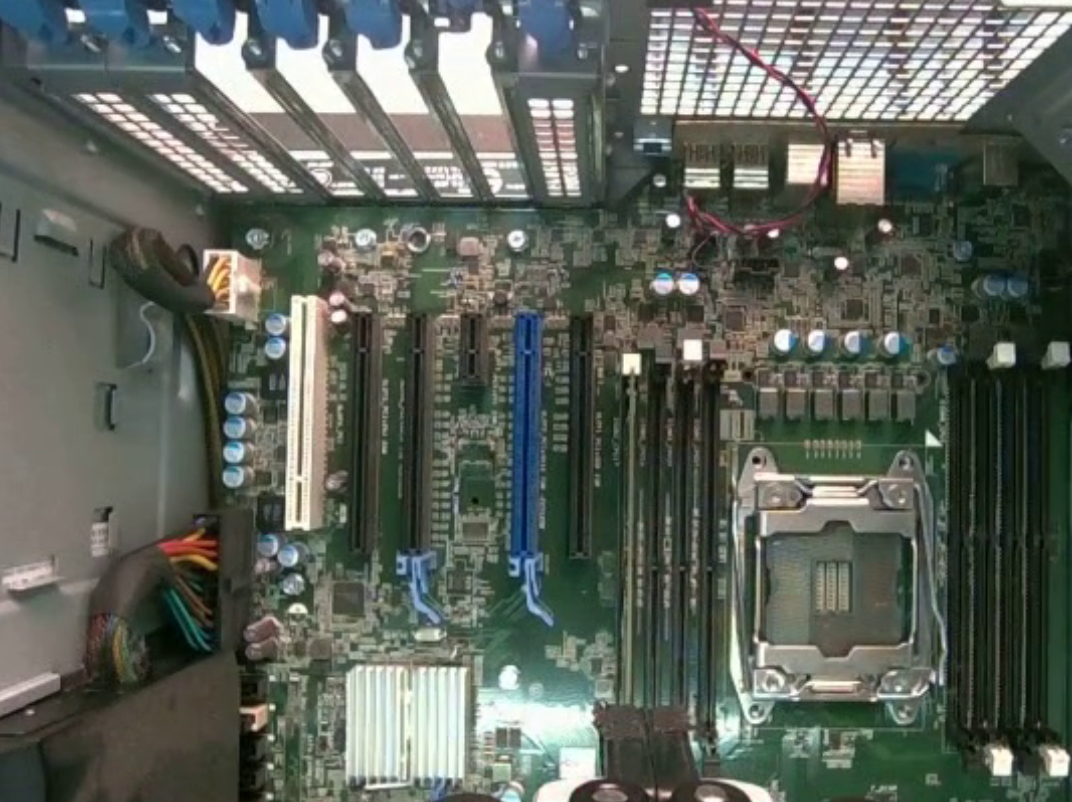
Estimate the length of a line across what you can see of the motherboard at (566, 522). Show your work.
Physical size ≈ 30.5 cm
Opposite edges: (258, 522), (1064, 522)
Size in the image = 1064 − 258 = 806 px
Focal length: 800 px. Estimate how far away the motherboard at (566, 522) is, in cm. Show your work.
Distance = focal length × physical size ÷ size in the image = 800 × 30.5 ÷ 806 = 30.3 cm
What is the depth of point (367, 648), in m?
0.30
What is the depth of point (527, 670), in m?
0.30
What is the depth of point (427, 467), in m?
0.30
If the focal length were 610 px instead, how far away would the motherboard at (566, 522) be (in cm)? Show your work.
Distance = focal length × physical size ÷ size in the image = 610 × 30.5 ÷ 806 = 23.1 cm
